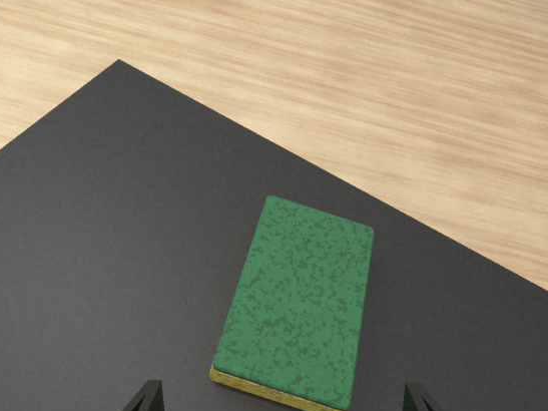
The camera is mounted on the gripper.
Do you think point [472, 237] or the sponge at pixel [298, 310] is closer to the camera? Answer in a sentence.
That's the sponge at pixel [298, 310].
i need the depth for point [21, 79]
Tell me briefly.
32.4 cm.
Q: distance between point [81, 39] and the sponge at pixel [298, 310]? Answer in a sentence.
It comes to 28.9 cm.
Is point [220, 296] nearer to the camera than point [115, 62], or the other way round? Tell me briefly.
Looks like point [220, 296].
For my depth test, please say which of point [81, 39] and point [428, 15] is the farther object. Tell me briefly.
Farther: point [428, 15]
